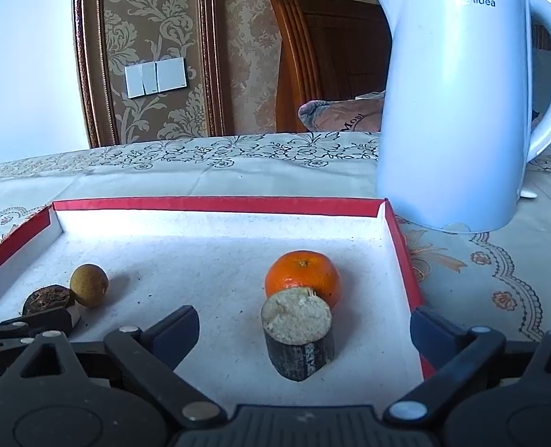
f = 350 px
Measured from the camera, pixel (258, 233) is 0.28m away.
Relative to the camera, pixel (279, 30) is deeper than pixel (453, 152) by 0.77m.
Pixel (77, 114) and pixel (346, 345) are 0.90m apart.
